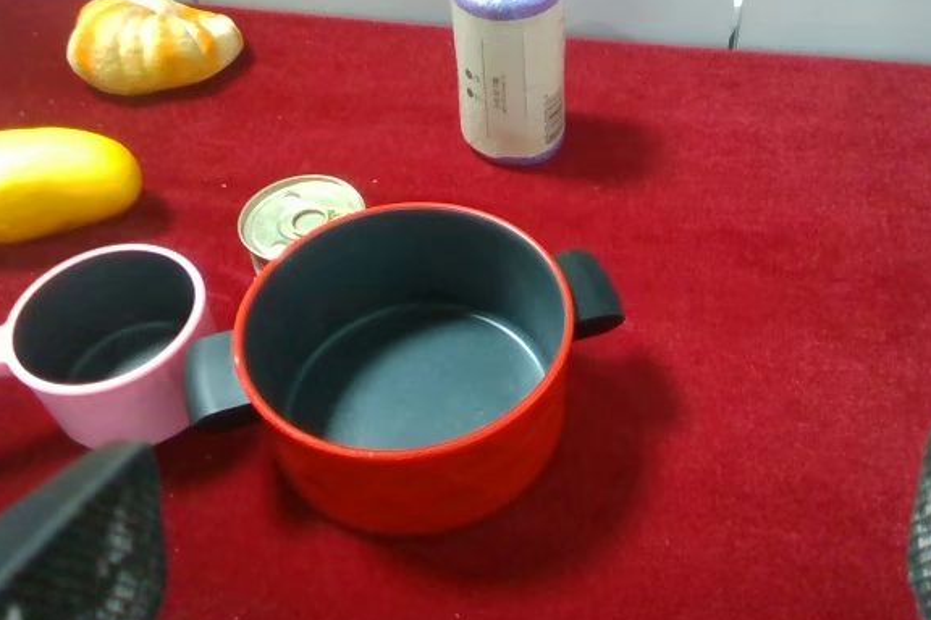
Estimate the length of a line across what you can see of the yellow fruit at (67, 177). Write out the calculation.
True size ≈ 5.5 cm
Opposite edges: (67, 128), (67, 228)
Apparent size = 228 - 128 = 100 px
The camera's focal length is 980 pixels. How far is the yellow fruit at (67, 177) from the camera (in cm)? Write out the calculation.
Depth = focal length * true size / apparent size = 980 * 5.5 / 100 = 53.9 cm
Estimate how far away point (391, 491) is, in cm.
38.7
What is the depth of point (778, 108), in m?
0.627
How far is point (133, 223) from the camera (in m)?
0.563
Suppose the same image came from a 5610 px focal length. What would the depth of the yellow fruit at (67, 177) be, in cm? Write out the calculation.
Depth = focal length * true size / apparent size = 5610 * 5.5 / 100 = 308.6 cm
